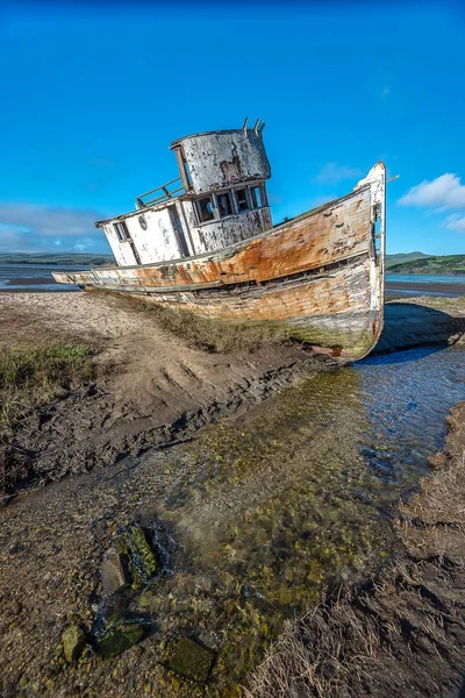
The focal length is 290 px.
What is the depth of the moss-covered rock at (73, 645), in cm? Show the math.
Endpoints: (72, 623), (72, 663)
Physical span ≈ 29.0 cm
Apparent span = 663 - 623 = 40 px
Depth = focal length * physical span / apparent span = 290 * 29.0 / 40 = 210.2 cm
